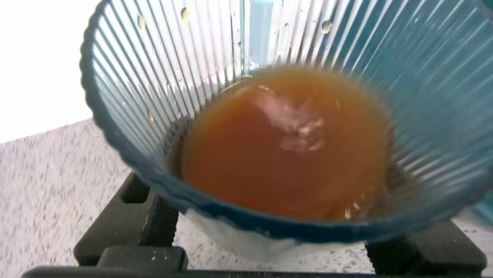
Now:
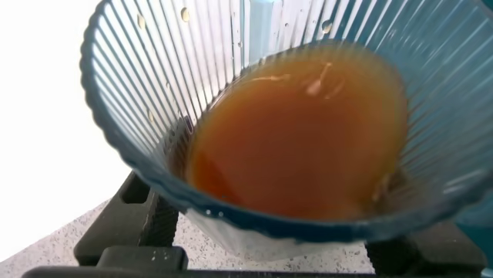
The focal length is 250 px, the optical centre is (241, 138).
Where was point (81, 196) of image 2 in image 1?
[37, 109]
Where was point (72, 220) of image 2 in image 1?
[15, 138]
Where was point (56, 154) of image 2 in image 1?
[23, 37]
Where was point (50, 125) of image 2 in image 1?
out of view
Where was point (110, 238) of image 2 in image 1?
on the gripper
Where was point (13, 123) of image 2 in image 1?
out of view
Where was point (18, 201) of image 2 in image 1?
out of view
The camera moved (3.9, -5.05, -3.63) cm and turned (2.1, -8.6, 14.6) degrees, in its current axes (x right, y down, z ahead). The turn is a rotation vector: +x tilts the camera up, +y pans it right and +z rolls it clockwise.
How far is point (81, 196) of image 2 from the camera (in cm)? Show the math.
In image 1: (37, 109)
Lens distortion: small
Without the rotation = (37, 109) rotated by (-2.1, 8.6, -14.6) degrees = (93, 163)
Disparity in y = 163 − 196 = -33 px
Pixels from centre = 163 − 138 = 25 px
Depth = (focal length × move down − pixels from centre × move ahead) ÷ disparity = (250 × (-5.05) − 25 × (-3.63)) ÷ (-33) = (-1262.5 − (-90.75)) ÷ (-33) = -1171.75 ÷ (-33) = 35.5 cm
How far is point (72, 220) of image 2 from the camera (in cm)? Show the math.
In image 1: (15, 138)
Lens distortion: small
Without the rotation = (15, 138) rotated by (-2.1, 8.6, -14.6) degrees = (82, 193)
Disparity in y = 193 − 220 = -27 px
Pixels from centre = 193 − 138 = 55 px
Depth = (focal length × move down − pixels from centre × move ahead) ÷ disparity = (250 × (-5.05) − 55 × (-3.63)) ÷ (-27) = (-1262.5 − (-199.65)) ÷ (-27) = -1062.85 ÷ (-27) = 39.4 cm
